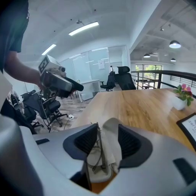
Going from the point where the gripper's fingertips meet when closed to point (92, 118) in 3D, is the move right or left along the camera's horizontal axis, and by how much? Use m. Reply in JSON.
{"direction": "left", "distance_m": 0.038}

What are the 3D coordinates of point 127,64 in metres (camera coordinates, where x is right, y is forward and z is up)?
(1.439, 2.444, 1.703)

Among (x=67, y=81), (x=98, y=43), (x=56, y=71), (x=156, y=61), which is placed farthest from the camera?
(x=156, y=61)

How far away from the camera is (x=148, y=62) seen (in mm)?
3641

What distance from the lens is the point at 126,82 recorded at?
3.740 ft

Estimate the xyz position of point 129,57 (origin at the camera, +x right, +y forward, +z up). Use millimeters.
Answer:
(1501, 2232, 2055)

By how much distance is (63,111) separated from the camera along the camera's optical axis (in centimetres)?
199.2

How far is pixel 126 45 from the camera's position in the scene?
1990 mm

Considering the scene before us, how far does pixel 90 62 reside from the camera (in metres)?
2.866

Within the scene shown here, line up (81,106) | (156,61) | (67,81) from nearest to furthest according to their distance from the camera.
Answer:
1. (67,81)
2. (81,106)
3. (156,61)

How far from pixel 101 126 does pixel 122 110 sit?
144 mm

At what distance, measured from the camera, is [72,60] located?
3.081 m

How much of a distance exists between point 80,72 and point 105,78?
1.543 metres

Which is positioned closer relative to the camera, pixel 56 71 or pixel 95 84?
pixel 56 71

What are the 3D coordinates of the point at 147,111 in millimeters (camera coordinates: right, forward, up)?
(249, 223, -70)

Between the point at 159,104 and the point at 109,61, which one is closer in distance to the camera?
the point at 159,104

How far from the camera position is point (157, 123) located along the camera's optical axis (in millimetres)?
146

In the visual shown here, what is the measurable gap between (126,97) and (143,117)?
22.9cm

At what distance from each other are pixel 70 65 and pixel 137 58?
531.2 centimetres

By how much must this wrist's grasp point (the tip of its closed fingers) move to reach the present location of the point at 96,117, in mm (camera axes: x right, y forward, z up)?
(-21, 177, -48)

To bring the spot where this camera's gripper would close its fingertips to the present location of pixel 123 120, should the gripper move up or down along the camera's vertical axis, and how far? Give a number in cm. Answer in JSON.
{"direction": "down", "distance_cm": 4.8}

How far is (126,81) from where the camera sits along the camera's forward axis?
114.4cm

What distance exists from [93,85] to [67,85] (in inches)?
124.93

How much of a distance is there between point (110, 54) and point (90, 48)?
3.687 feet

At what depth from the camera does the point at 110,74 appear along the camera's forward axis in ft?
8.762

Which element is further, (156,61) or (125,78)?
(156,61)

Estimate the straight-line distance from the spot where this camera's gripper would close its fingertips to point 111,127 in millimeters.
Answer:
101
